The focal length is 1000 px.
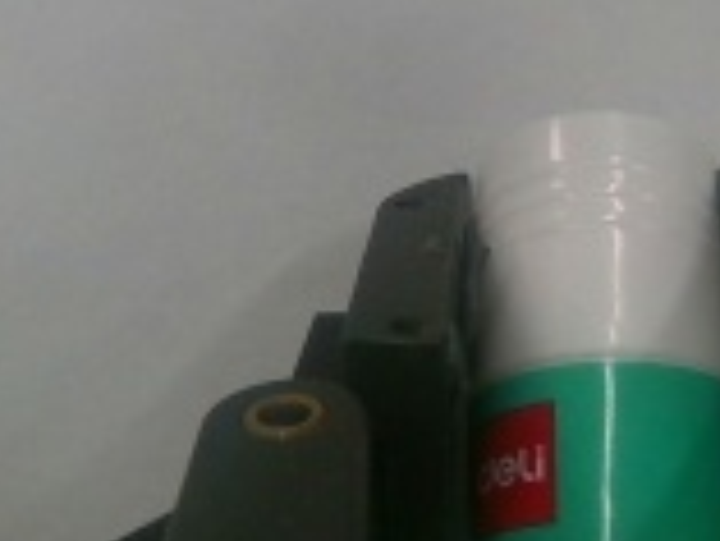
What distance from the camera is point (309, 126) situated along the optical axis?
127mm

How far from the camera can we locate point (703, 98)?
0.401ft

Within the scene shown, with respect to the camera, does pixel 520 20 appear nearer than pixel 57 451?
No

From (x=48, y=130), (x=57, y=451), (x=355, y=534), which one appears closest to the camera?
(x=355, y=534)

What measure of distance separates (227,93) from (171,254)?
24 mm

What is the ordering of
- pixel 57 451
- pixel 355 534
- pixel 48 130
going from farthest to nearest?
pixel 48 130
pixel 57 451
pixel 355 534

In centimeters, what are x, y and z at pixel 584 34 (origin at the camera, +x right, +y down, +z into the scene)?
(3.0, -3.2, 13.0)

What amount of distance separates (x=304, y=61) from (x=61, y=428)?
55 mm

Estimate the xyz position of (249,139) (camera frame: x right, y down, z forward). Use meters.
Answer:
(-0.013, -0.016, 0.127)

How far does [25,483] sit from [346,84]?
0.06 metres

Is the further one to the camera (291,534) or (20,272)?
(20,272)

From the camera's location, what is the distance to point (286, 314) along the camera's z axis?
0.12m

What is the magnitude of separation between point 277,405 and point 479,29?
0.08 meters

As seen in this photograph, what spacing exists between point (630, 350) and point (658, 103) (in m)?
0.06

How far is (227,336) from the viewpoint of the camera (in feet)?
0.38

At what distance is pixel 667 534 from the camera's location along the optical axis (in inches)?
2.78

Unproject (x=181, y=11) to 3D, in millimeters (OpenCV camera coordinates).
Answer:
(-24, -35, 139)

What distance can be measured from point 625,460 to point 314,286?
0.05 m

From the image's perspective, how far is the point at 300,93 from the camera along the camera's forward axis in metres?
0.13

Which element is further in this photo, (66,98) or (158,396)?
(66,98)

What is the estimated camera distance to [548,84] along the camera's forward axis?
126 mm

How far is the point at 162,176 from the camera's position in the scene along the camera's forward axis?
12.6cm

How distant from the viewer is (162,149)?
0.13m
